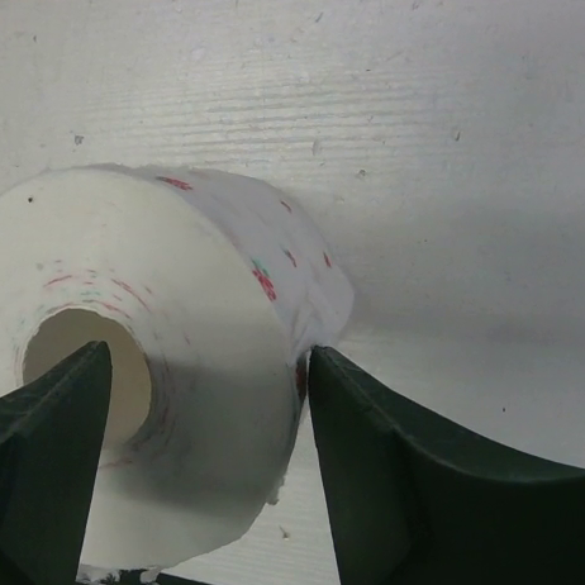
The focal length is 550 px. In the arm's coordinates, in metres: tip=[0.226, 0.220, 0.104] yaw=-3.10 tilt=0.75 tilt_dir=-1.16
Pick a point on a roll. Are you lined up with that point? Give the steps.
Roll: at (169, 261)
Where the gripper would land, going straight down: (207, 352)
Gap right in the image ~ -0.005 m
Gap up in the image ~ 0.027 m
Image right, in the arm's axes = (cos(yaw), sin(yaw)) = (cos(-3.10), sin(-3.10)) = (-0.999, -0.042)
Image up, in the arm's axes = (-sin(yaw), cos(yaw)) = (0.042, -0.999)
Move = gap right * image right + gap up * image up = -0.005 * (-0.999, -0.042) + 0.027 * (0.042, -0.999) = (0.006, -0.027) m
Target = tip + move = (0.226, 0.220) + (0.006, -0.027) = (0.232, 0.193) m
Length of the move = sqrt(0.006**2 + (-0.027)**2) = 0.028 m
Lined up (within 0.02 m)? 0.028 >= 0.02, so no
